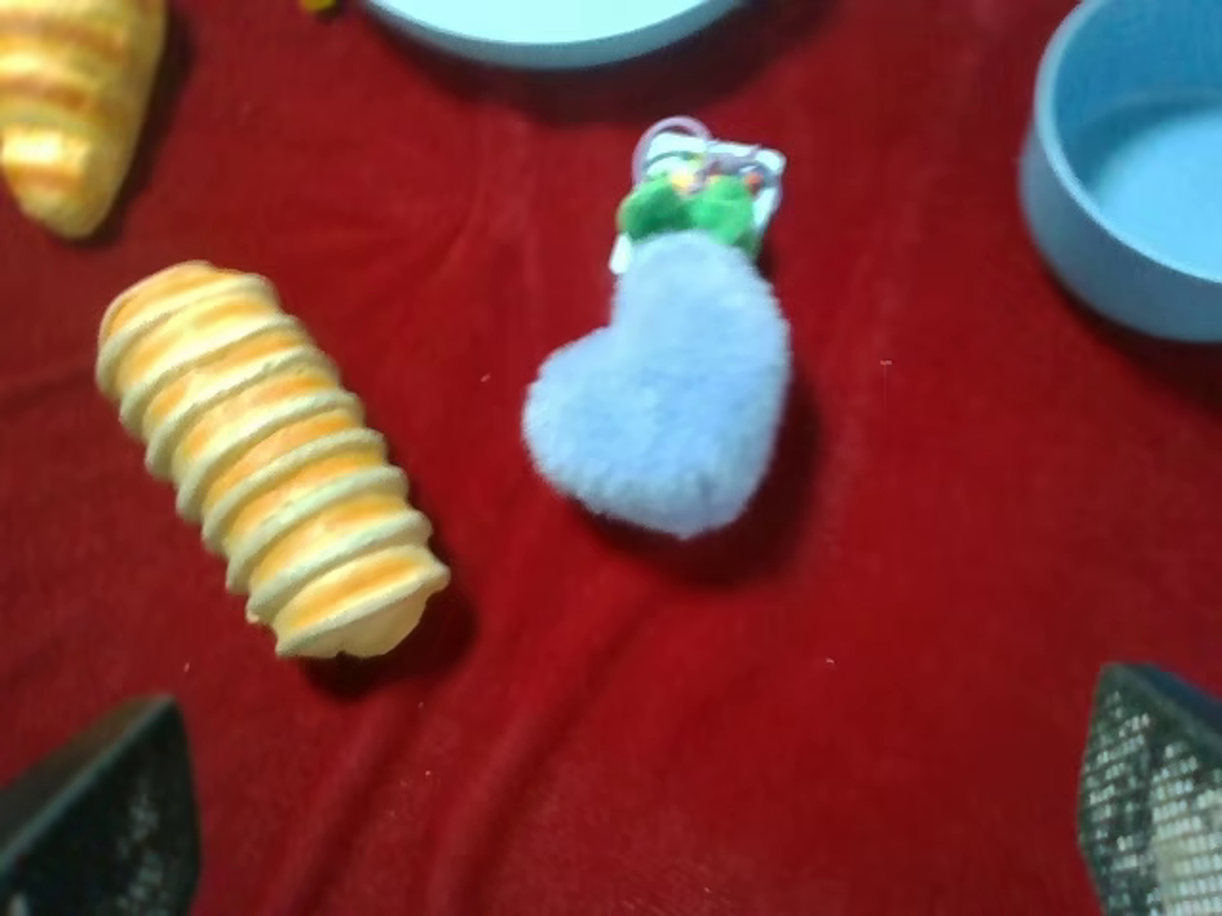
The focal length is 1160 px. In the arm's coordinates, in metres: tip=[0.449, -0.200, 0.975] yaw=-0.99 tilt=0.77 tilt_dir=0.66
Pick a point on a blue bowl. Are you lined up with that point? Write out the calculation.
Blue bowl: pixel (1121, 153)
Spot straight below the gripper: (664, 851)
Error right in the picture ≈ 0.162 m
Error up in the picture ≈ 0.223 m
Picture right, in the arm's axes = (cos(yaw), sin(yaw)) = (cos(-0.99), sin(-0.99)) = (0.549, -0.836)
Picture up, in the arm's axes = (-sin(yaw), cos(yaw)) = (0.836, 0.549)
Move = error right * picture right + error up * picture up = 0.162 * (0.549, -0.836) + 0.223 * (0.836, 0.549) = (0.275, -0.013) m
New position = tip + move = (0.449, -0.200) + (0.275, -0.013) = (0.724, -0.213) m
Distance to move = sqrt(0.275^2 + (-0.013)^2) = 0.275 m
Lined up (within 0.02 m)? 0.275 >= 0.02, so no
